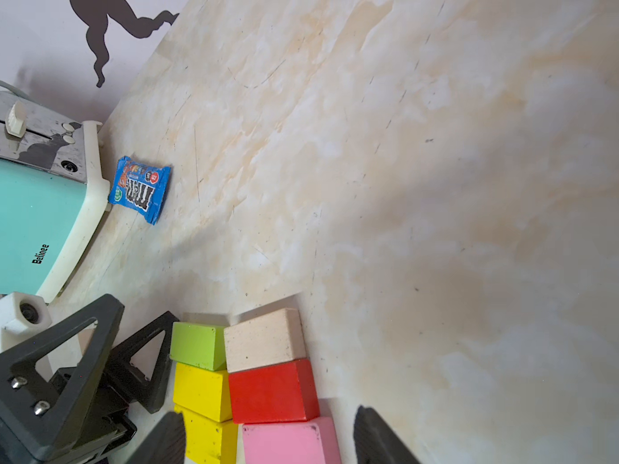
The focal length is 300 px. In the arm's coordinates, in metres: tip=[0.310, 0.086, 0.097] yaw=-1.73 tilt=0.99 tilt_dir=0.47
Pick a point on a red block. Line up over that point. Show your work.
Red block: at (274, 392)
Where the gripper would land: (381, 397)
Gap right in the image ≈ -0.061 m
Gap up in the image ≈ -0.002 m
Image right, in the arm's axes = (cos(yaw), sin(yaw)) = (cos(-1.73), sin(-1.73)) = (-0.159, -0.987)
Image up, in the arm's axes = (-sin(yaw), cos(yaw)) = (0.987, -0.159)
Move = gap right × image right + gap up × image up = -0.061 × (-0.159, -0.987) + (-0.002) × (0.987, -0.159) = (0.008, 0.061) m
Target = tip + move = (0.310, 0.086) + (0.008, 0.061) = (0.318, 0.147) m
Length of the move = √(0.008² + 0.061²) = 0.062 m
Lined up before moving (within 0.02 m)? 0.062 ≥ 0.02, so no
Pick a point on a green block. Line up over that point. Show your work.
Green block: at (196, 340)
Where the gripper would land: (381, 397)
Gap right in the image ≈ -0.141 m
Gap up in the image ≈ 0.028 m
Image right, in the arm's axes = (cos(yaw), sin(yaw)) = (cos(-1.73), sin(-1.73)) = (-0.159, -0.987)
Image up, in the arm's axes = (-sin(yaw), cos(yaw)) = (0.987, -0.159)
Move = gap right × image right + gap up × image up = -0.141 × (-0.159, -0.987) + 0.028 × (0.987, -0.159) = (0.050, 0.135) m
Target = tip + move = (0.310, 0.086) + (0.050, 0.135) = (0.360, 0.221) m
Length of the move = √(0.050² + 0.135²) = 0.144 m
Lined up before moving (within 0.02 m)? 0.144 ≥ 0.02, so no
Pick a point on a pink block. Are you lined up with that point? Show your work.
Pink block: at (291, 452)
Where the gripper would land: (381, 397)
Gap right in the image ≈ -0.049 m
Gap up in the image ≈ -0.030 m
Image right, in the arm's axes = (cos(yaw), sin(yaw)) = (cos(-1.73), sin(-1.73)) = (-0.159, -0.987)
Image up, in the arm's axes = (-sin(yaw), cos(yaw)) = (0.987, -0.159)
Move = gap right × image right + gap up × image up = -0.049 × (-0.159, -0.987) + (-0.030) × (0.987, -0.159) = (-0.022, 0.053) m
Target = tip + move = (0.310, 0.086) + (-0.022, 0.053) = (0.288, 0.139) m
Length of the move = √((-0.022)² + 0.053²) = 0.057 m
Lined up (within 0.02 m)? 0.057 ≥ 0.02, so no
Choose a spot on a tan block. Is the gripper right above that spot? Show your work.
Tan block: at (265, 340)
Where the gripper would land: (381, 397)
Gap right in the image ≈ -0.069 m
Gap up in the image ≈ 0.027 m
Image right, in the arm's axes = (cos(yaw), sin(yaw)) = (cos(-1.73), sin(-1.73)) = (-0.159, -0.987)
Image up, in the arm's axes = (-sin(yaw), cos(yaw)) = (0.987, -0.159)
Move = gap right × image right + gap up × image up = -0.069 × (-0.159, -0.987) + 0.027 × (0.987, -0.159) = (0.038, 0.064) m
Target = tip + move = (0.310, 0.086) + (0.038, 0.064) = (0.348, 0.150) m
Length of the move = √(0.038² + 0.064²) = 0.074 m
Lined up (within 0.02 m)? 0.074 ≥ 0.02, so no
